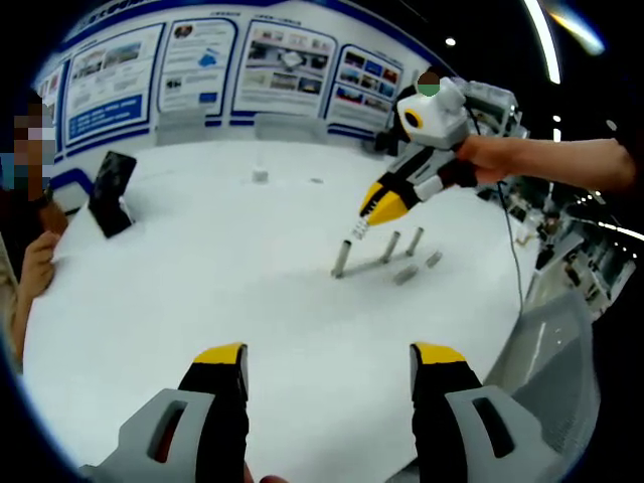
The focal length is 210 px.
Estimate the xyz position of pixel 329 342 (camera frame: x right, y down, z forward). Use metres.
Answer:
(0.005, 0.104, 0.215)

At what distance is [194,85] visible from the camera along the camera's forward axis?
1238 mm

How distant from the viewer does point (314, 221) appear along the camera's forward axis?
40.9 cm

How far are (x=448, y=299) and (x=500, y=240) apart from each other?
1.940ft

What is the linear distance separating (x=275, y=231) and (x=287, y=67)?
83.07 inches

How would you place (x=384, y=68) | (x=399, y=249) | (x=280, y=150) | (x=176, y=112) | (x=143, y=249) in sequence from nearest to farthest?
(x=143, y=249), (x=399, y=249), (x=280, y=150), (x=176, y=112), (x=384, y=68)

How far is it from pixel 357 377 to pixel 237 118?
2222 millimetres

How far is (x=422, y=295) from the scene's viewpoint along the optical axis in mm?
304

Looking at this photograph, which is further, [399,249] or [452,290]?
[399,249]

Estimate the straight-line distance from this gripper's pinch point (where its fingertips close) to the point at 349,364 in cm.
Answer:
10.6

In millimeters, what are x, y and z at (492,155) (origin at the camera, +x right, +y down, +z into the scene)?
(205, -112, 184)

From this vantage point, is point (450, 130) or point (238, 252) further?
point (238, 252)

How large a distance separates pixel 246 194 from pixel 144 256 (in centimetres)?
26.3

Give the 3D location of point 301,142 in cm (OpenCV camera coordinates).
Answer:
(-13.2, -58.0, 108.6)

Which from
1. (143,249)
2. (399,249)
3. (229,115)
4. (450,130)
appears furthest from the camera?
(229,115)

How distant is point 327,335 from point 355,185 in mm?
515

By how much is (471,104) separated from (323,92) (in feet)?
6.162

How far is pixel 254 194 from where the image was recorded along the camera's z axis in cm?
45.0

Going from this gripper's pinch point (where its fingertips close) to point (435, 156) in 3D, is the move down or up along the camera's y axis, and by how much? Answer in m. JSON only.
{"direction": "up", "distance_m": 0.162}

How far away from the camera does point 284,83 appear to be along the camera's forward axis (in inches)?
64.48

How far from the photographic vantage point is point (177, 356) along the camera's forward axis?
0.154 metres

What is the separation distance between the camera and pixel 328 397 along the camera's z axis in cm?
16.3

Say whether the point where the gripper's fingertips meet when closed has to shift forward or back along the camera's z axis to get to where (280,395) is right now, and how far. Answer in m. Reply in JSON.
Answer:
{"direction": "forward", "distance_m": 0.041}

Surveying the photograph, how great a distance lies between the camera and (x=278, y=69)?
1.512 m

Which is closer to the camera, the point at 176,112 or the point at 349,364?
the point at 349,364

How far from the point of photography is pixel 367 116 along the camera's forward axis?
2.289 m

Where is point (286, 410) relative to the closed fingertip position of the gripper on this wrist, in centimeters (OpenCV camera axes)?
(-3.8, 8.6, 3.1)
